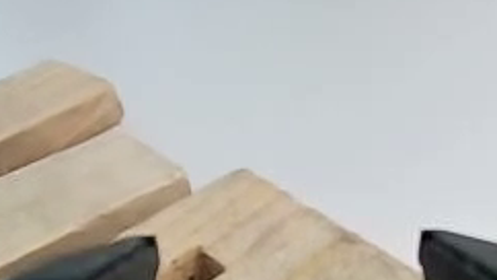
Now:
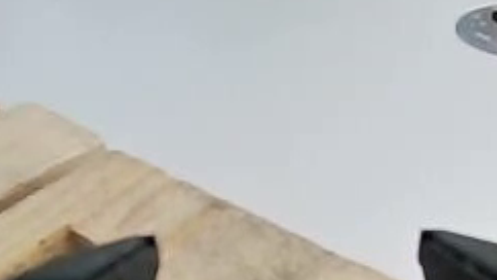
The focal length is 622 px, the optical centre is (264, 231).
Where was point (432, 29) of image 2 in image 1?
out of view
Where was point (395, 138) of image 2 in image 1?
out of view
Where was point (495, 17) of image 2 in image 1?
out of view
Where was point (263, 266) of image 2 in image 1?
out of view
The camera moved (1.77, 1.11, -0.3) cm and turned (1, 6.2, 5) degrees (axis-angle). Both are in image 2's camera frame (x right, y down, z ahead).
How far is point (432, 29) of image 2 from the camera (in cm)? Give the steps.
In image 1: out of view, so can't triangulate
Estimated depth ≈ 31.7 cm
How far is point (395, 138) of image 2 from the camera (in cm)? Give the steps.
In image 1: out of view, so can't triangulate
Estimated depth ≈ 23.9 cm
